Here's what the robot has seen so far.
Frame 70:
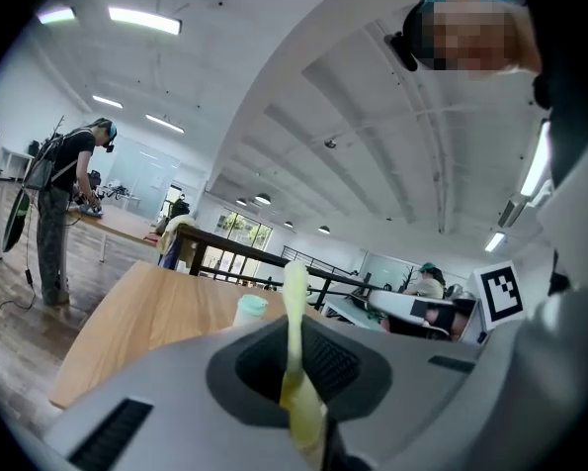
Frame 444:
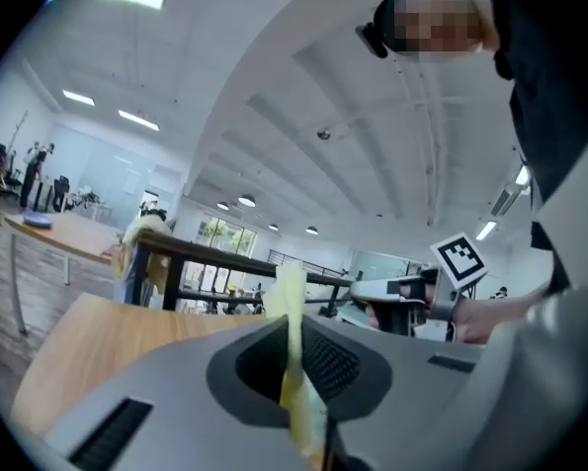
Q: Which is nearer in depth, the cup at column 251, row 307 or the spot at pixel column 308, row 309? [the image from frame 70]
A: cup at column 251, row 307
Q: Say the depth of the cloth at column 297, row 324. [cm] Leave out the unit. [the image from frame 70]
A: 10
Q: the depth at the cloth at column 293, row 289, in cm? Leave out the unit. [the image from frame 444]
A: 11
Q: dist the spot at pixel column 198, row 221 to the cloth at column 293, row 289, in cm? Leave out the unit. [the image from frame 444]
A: 639
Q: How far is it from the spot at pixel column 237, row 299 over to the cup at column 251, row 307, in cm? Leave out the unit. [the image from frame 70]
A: 43
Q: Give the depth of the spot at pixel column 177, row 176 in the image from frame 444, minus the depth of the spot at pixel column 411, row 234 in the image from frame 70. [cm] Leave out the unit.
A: -84
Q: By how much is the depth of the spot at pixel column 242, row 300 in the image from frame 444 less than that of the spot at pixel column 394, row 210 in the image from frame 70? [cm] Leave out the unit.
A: 372
